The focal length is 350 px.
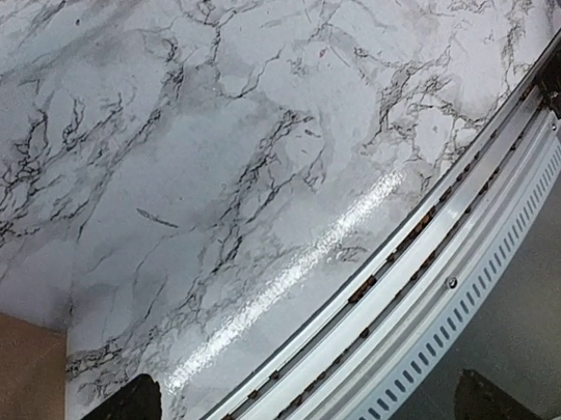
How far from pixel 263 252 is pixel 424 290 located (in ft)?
0.473

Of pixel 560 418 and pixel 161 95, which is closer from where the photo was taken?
pixel 161 95

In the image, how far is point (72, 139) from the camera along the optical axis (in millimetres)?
203

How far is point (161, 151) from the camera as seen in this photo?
0.722 ft

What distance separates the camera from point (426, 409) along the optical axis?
0.891 ft

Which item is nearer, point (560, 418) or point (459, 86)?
point (459, 86)

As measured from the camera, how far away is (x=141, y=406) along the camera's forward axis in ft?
0.275

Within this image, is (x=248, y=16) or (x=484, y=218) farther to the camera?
(x=484, y=218)

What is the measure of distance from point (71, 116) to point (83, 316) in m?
0.132

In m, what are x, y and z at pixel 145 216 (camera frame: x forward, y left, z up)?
(0.216, 0.087, -0.004)

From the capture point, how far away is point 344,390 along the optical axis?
0.249 metres

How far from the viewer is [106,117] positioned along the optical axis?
21.0 cm

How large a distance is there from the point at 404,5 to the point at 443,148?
0.484 feet

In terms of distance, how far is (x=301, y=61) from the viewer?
0.826 feet

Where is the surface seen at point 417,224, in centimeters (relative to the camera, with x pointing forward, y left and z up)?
(28.0, -11.5, -1.2)

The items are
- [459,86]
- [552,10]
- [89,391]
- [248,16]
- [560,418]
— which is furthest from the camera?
[552,10]

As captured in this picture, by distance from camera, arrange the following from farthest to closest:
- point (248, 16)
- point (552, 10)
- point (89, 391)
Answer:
point (552, 10) → point (248, 16) → point (89, 391)

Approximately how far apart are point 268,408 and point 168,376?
0.077 metres

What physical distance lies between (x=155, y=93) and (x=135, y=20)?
6.3 centimetres

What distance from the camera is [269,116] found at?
9.54 inches

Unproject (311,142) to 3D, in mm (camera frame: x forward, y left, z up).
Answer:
(251, -22, 49)

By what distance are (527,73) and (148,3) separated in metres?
0.428

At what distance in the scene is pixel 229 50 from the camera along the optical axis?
0.236 metres
